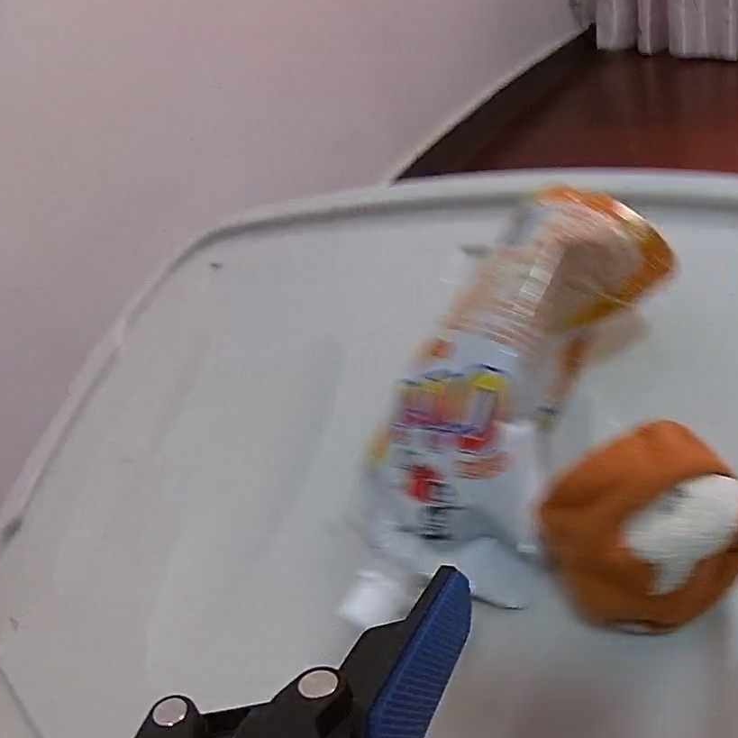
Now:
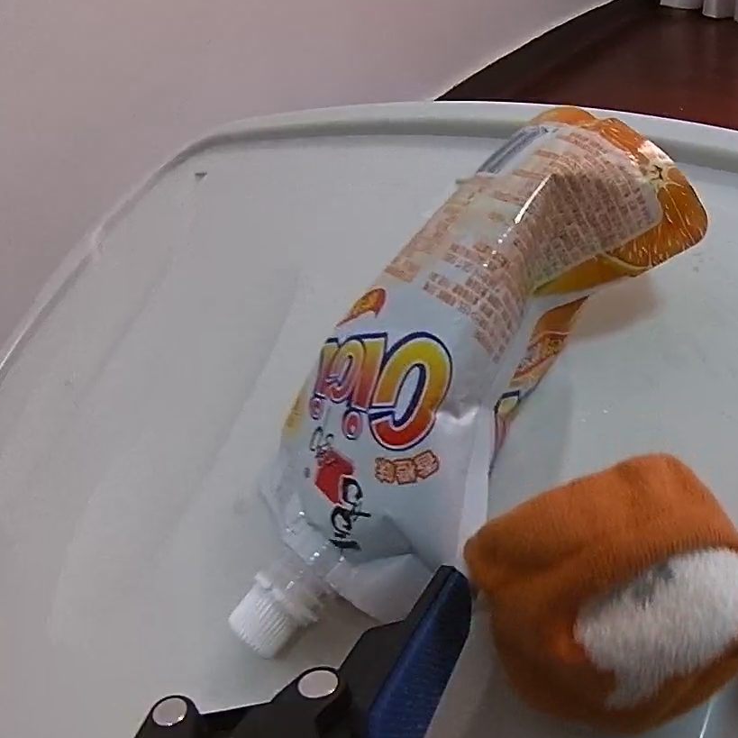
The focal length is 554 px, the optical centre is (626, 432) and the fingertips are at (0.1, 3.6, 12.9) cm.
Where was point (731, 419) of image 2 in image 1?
[717, 405]
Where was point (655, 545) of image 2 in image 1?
[672, 473]
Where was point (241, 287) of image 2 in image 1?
[288, 358]
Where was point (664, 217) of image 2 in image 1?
[643, 261]
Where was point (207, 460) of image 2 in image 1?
[290, 497]
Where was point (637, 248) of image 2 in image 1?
[626, 287]
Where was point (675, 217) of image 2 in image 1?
[650, 259]
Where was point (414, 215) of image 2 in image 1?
[431, 283]
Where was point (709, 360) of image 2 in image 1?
[694, 365]
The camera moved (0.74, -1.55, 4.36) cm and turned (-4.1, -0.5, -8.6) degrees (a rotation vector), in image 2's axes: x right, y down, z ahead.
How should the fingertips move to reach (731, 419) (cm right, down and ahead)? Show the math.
Match in image 1: (717, 405)
Lens distortion: small
Without the rotation = (717, 405) rotated by (4.1, 0.5, 8.6) degrees = (728, 380)
Parallax in y = 380 − 419 = -39 px
Pixels from centre = 380 − 432 = -52 px
Depth = (focal length × move down − pixels from centre × move ahead) ÷ parallax = (554 × (-1.55) − (-52) × 4.36) ÷ (-39) = (-858.7 − (-226.72)) ÷ (-39) = -631.98 ÷ (-39) = 16.2 cm
Right of the camera = (x − centre x) × depth ÷ focal length = (731 − 626) × 16.2 ÷ 554 = 3.1 cm
Down from the camera = (y − centre y) × depth ÷ focal length = (419 − 432) × 16.2 ÷ 554 = -0.4 cm
From the fingertips = (right, down, depth) − fingertips = (3.1, -0.4, 16.2) − (0.1, 3.6, 12.9) = (3.0, -4.0, 3.3) cm
Is that point where the fingertips would close? no
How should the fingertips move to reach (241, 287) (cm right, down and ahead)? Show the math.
Match in image 1: (288, 358)
Lens distortion: too large to triangulate
Depth by eye ≈ 19.1 cm
Right of the camera ≈ -16.6 cm
Down from the camera ≈ -6.3 cm
From the fingertips = (right, down, depth) − fingertips = (-16.6, -6.3, 19.1) − (0.1, 3.6, 12.9) = (-16.7, -9.9, 6.2) cm
Is that point where the fingertips would close? no
